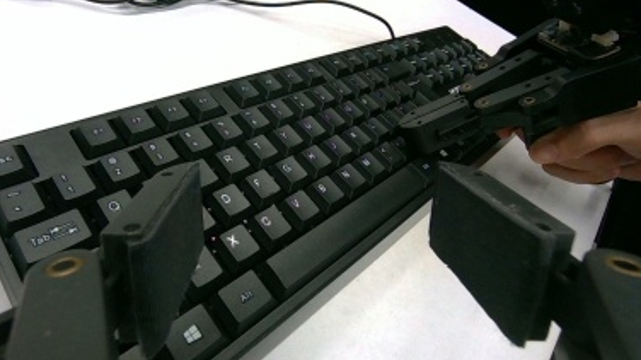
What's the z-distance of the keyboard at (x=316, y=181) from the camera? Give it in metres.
The keyboard at (x=316, y=181) sits about 0.190 metres away.
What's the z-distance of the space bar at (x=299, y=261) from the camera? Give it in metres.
The space bar at (x=299, y=261) sits about 0.160 metres away.
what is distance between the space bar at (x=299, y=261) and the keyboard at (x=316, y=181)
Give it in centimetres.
About 4.6 centimetres, straight-line.
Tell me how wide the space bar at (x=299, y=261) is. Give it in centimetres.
1.7 centimetres
